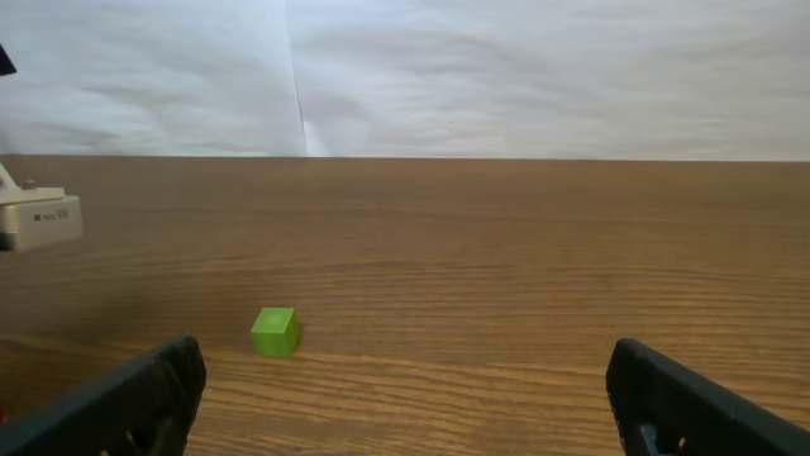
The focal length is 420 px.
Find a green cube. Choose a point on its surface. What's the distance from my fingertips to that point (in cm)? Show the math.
Where the fingertips would meet: pixel (404, 359), depth ≈ 9.9 cm
Green cube: pixel (274, 331), depth ≈ 31.0 cm
Forward = object depth - fingertip depth = 31.0 - 9.9 = 21.1 cm
Right of the fingertips ≈ -9.7 cm
Down from the fingertips ≈ 4.3 cm
Straight-line distance = √(forward² + right² + down²) = √(21.1² + (-9.7)² + 4.3²) = 23.6 cm
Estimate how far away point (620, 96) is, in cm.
55.7
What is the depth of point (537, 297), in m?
0.364
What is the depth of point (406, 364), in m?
0.307
